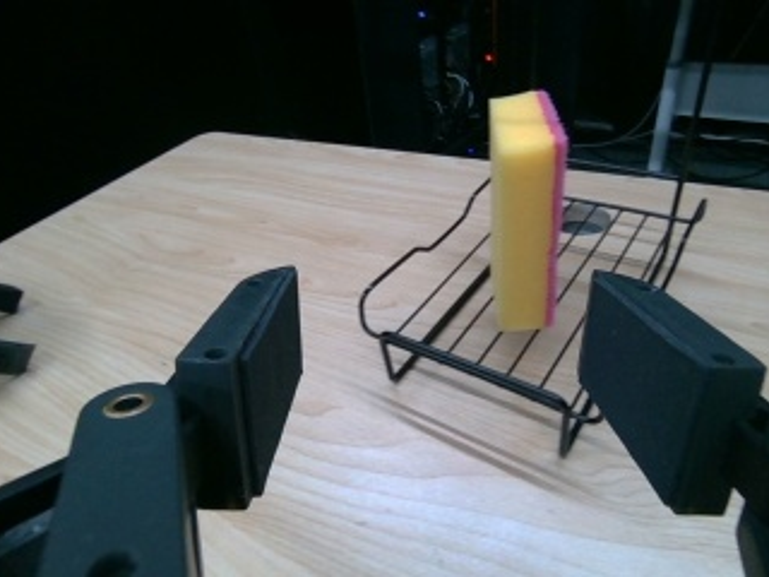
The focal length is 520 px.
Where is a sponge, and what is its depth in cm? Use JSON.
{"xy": [527, 133], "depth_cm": 23.5}
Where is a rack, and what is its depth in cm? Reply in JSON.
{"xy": [616, 236], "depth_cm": 40.3}
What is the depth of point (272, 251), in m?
0.463
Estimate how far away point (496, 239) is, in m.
0.272
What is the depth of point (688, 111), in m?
1.455
